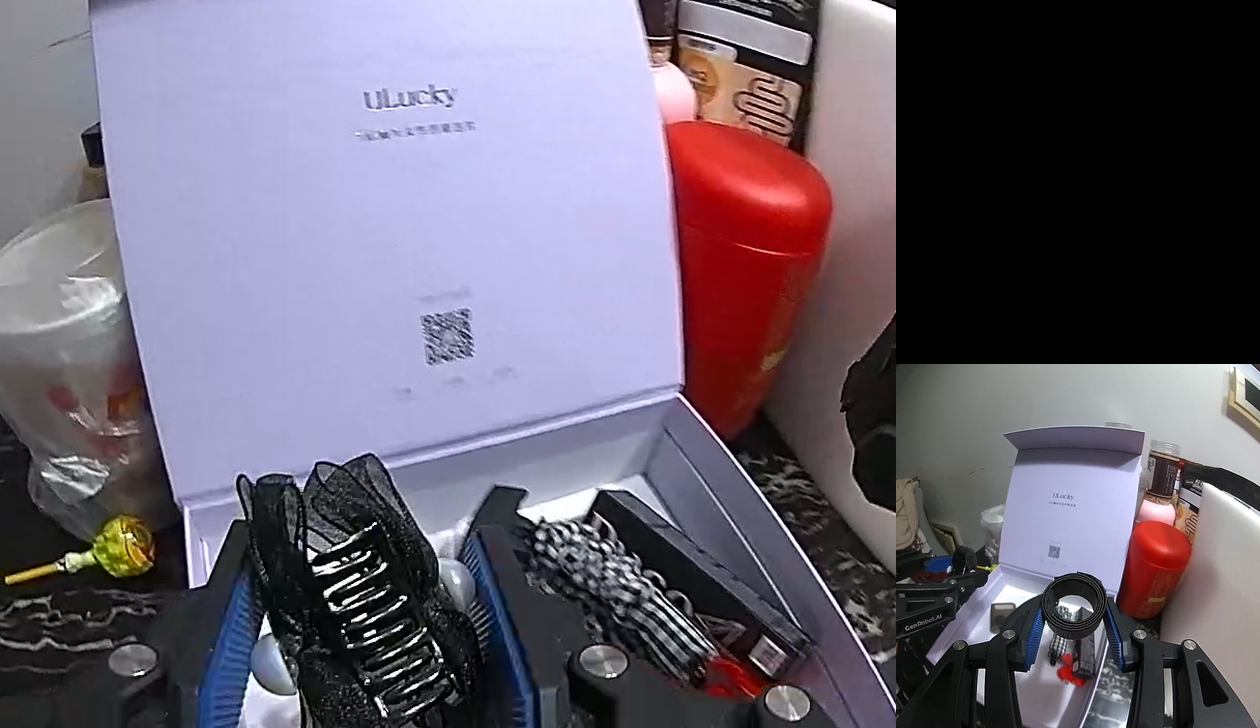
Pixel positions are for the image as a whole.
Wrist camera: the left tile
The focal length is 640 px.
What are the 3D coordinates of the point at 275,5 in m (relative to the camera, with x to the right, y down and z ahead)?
(-0.058, -0.131, 0.198)

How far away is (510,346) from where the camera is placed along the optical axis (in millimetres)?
250

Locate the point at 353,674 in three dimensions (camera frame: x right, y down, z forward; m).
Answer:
(-0.014, 0.050, 0.093)

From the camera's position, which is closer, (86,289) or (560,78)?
(86,289)

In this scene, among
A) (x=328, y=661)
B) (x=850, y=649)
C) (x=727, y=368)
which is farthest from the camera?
(x=727, y=368)

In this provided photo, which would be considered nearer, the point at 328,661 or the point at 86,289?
the point at 328,661

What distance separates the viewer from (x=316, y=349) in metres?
0.23

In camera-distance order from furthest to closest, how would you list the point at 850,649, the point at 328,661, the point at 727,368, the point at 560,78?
the point at 727,368 > the point at 560,78 > the point at 850,649 > the point at 328,661

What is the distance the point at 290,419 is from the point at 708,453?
0.18 metres

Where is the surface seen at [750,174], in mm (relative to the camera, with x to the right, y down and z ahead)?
(137, -84, 253)

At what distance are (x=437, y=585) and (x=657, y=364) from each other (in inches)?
7.86

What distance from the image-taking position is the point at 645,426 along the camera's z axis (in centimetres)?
28.9

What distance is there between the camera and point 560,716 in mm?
73

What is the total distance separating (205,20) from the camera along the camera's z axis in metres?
0.19

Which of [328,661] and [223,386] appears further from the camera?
[223,386]

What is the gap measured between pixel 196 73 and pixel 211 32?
17mm

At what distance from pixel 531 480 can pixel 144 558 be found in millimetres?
178

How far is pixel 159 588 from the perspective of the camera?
25.2 cm

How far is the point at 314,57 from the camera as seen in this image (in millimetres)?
206

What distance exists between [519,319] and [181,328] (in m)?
0.13

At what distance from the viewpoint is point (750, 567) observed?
0.24 m

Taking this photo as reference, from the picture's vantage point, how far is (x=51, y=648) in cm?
22.1

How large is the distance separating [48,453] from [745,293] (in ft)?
1.02
